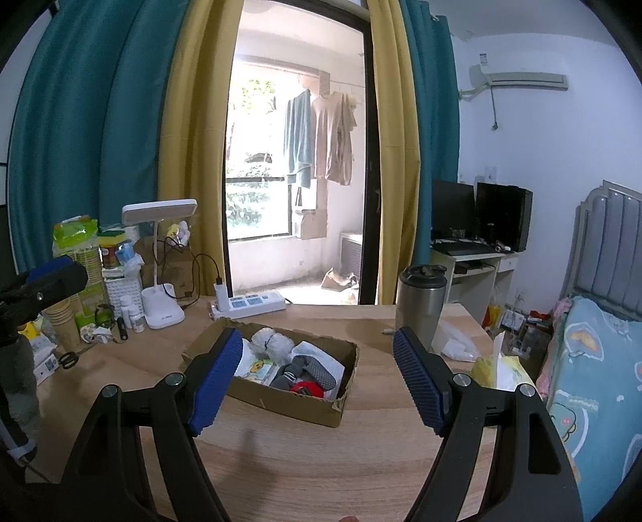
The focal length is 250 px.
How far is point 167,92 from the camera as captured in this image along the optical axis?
1.791 ft

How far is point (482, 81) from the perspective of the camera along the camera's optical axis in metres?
1.354

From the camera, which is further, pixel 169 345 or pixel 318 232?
pixel 318 232

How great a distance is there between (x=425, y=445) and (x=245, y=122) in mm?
2245

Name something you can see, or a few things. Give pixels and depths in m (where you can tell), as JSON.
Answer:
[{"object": "yellow tissue pack", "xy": [502, 370], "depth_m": 0.267}, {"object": "grey sock", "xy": [305, 368], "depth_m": 0.336}, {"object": "bed", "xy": [594, 361]}, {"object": "steel tumbler", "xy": [419, 305], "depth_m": 0.378}, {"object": "power strip", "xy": [251, 303], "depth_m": 0.595}]

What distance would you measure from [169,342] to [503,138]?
94.60 inches

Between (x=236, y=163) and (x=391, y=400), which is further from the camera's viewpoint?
(x=236, y=163)

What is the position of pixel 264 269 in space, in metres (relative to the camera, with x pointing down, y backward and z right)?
(0.074, -2.579, -0.557)

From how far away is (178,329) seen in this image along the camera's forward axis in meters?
0.500

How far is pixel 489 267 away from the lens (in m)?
1.304

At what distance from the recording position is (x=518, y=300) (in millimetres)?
1538

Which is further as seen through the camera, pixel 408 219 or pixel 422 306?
pixel 408 219

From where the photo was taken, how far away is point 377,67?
0.873 metres

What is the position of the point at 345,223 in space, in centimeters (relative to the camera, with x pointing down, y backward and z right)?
(-45.2, -282.9, 32.1)

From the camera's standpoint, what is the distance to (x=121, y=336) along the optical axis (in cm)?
41.3

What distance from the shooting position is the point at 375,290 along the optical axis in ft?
4.868

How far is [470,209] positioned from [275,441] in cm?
180.9

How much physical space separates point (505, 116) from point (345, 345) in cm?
223.5
